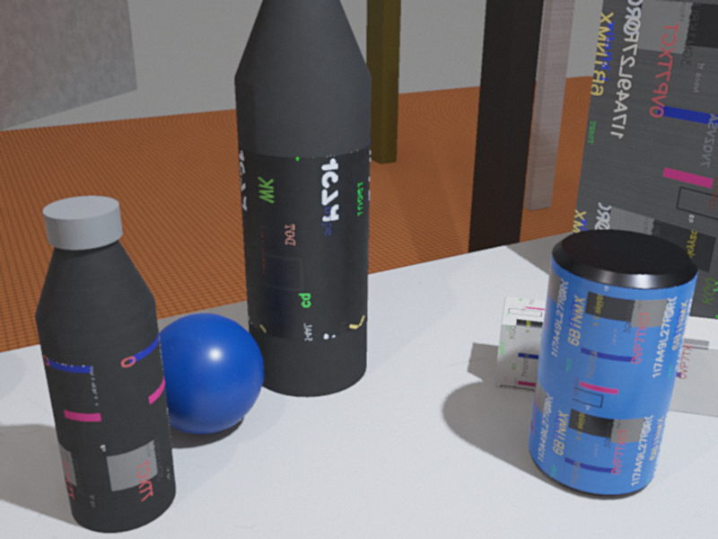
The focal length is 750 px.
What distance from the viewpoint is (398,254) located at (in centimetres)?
262.0

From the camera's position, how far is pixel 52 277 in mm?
310

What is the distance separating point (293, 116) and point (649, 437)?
0.239 meters

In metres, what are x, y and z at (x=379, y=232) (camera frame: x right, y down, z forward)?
(0.076, -0.141, 2.822)

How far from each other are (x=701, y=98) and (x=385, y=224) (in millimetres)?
2426

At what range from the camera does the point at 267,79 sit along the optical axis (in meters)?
0.383

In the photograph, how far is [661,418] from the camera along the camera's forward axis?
362 millimetres

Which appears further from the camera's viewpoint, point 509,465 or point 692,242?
point 692,242

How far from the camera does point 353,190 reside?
41.5 cm

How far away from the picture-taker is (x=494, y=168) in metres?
1.596

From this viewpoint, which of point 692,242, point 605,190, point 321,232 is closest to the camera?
point 321,232

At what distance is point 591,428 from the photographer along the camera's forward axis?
0.357 meters

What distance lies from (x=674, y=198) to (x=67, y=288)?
39.9cm

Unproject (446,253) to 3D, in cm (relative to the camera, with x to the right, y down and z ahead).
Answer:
(30.9, -5.5, 263.2)

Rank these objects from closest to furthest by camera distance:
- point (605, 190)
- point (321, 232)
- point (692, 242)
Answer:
point (321, 232) < point (692, 242) < point (605, 190)

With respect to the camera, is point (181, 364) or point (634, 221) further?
point (634, 221)

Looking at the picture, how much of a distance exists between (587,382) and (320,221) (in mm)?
163

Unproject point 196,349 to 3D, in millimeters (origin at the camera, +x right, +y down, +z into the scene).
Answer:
(-85, 41, 388)

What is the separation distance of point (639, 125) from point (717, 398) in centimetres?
19.5

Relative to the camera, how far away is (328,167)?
0.400 meters

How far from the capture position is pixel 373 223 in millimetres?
2911

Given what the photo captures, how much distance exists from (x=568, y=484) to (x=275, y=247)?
19.9 cm
